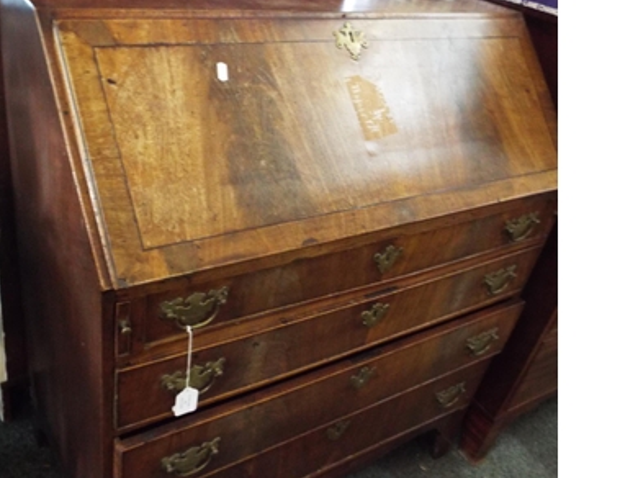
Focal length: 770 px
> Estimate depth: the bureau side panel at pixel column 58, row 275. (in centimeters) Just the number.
113.3
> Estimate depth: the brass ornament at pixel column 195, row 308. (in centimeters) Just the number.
99.8
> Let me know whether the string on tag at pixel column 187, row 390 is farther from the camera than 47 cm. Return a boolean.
True
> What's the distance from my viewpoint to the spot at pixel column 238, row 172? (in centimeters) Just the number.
102.5
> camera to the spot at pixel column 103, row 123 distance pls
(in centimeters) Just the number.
95.7
